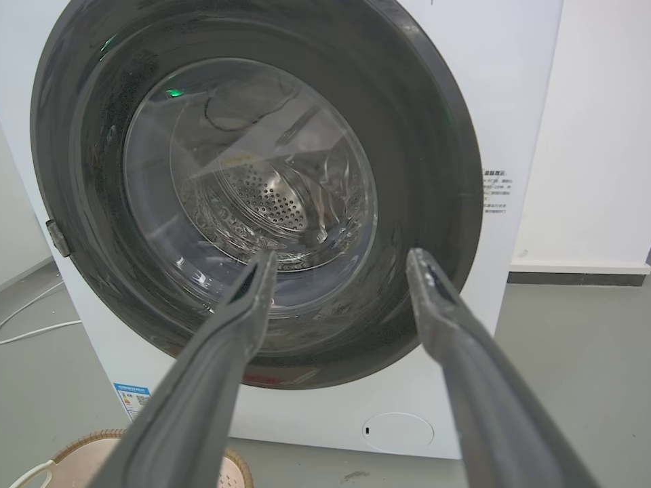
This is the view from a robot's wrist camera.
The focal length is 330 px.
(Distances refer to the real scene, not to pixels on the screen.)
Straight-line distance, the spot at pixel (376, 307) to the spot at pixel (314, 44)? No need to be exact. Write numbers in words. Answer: Twenty-seven centimetres
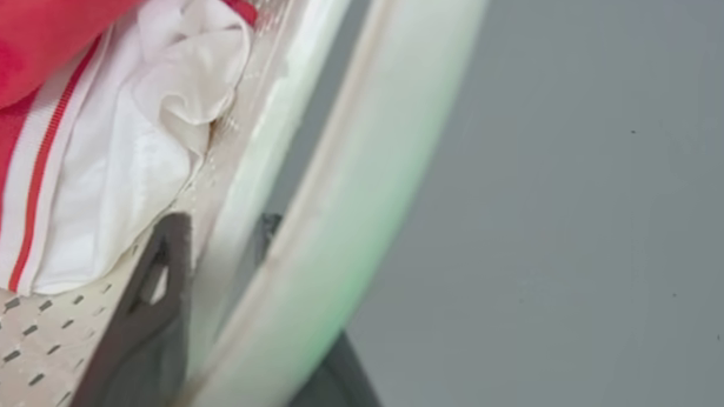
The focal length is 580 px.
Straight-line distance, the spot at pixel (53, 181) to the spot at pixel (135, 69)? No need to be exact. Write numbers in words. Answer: Five centimetres
